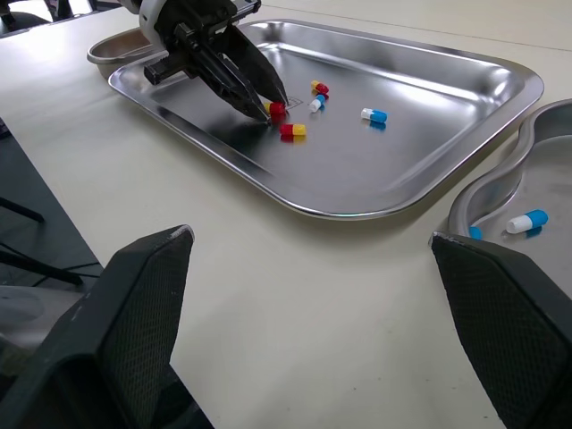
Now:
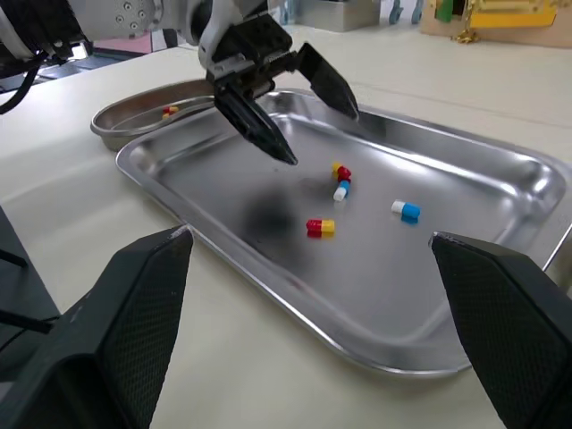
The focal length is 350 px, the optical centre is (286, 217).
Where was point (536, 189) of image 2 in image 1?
[496, 93]
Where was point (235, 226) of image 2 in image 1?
[221, 134]
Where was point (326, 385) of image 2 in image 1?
[284, 240]
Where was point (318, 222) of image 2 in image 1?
[290, 126]
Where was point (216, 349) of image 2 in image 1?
[195, 220]
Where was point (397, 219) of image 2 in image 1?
[366, 124]
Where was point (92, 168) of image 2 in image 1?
[91, 95]
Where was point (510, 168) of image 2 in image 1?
[475, 77]
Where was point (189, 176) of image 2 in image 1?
[179, 97]
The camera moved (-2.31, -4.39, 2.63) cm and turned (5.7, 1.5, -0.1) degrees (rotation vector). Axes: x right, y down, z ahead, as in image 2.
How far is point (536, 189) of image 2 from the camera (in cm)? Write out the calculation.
In image 1: (496, 93)
Lens distortion: small
Without the rotation = (496, 93) rotated by (-5.7, -1.5, 0.1) degrees = (478, 133)
Shift in x = 478 - 536 = -58 px
Pixels from centre = 478 - 286 = 192 px
Depth = (focal length * move right - pixels from centre * move ahead) / shift = (350 * (-2.31) - 192 * 2.63) / (-58) = (-808.5 - 504.96) / (-58) = -1313.46 / (-58) = 22.6 cm
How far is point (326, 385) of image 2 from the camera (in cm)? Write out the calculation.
In image 1: (284, 240)
Lens distortion: small
Without the rotation = (284, 240) rotated by (-5.7, -1.5, 0.1) degrees = (275, 275)
Shift in y = 275 - 385 = -110 px
Pixels from centre = 275 - 217 = 58 px
Depth = (focal length * move down - pixels from centre * move ahead) / shift = (350 * (-4.39) - 58 * 2.63) / (-110) = (-1536.5 - 152.54) / (-110) = -1689.04 / (-110) = 15.4 cm
